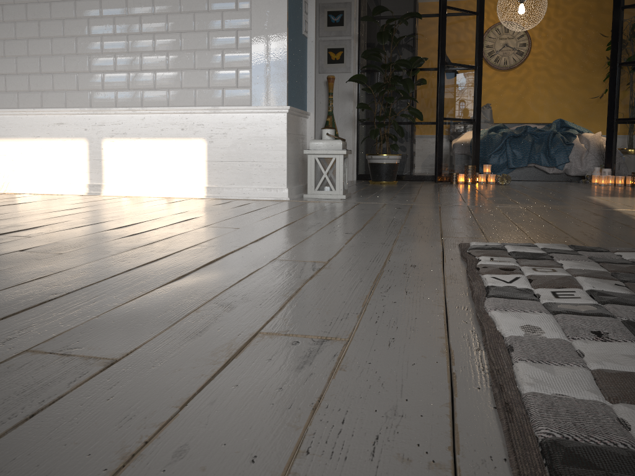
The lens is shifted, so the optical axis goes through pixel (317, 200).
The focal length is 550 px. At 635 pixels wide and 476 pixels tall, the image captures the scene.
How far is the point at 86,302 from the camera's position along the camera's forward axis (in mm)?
1108

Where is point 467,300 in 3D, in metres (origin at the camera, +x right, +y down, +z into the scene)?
(0.31, 0.21, 1.14)

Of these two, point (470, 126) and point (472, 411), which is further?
point (470, 126)

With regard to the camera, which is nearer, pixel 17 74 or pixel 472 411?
pixel 472 411

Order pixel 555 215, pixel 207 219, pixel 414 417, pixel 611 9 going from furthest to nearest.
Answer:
pixel 611 9
pixel 555 215
pixel 207 219
pixel 414 417

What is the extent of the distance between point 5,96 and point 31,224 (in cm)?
206

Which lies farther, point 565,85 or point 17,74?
point 565,85

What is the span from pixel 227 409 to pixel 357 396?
16cm

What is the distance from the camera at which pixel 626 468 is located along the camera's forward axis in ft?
1.64

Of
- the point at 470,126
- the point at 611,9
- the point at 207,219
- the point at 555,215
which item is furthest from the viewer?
the point at 611,9

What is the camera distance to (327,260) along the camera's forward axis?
1569 millimetres

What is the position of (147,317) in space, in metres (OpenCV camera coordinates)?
(-0.31, 0.22, 1.01)

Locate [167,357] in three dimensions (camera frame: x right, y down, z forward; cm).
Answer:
(-22, 23, 81)

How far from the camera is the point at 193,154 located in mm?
3625

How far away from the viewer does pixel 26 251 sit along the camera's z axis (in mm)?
1657

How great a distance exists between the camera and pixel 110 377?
74cm

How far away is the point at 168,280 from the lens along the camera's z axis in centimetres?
131

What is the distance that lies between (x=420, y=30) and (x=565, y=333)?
5.51m

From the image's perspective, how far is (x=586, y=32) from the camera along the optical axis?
8.01 m

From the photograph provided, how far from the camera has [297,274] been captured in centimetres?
138

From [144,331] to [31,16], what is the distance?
3.61m

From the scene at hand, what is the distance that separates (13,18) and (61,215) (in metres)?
2.02

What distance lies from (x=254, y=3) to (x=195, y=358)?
3010 millimetres
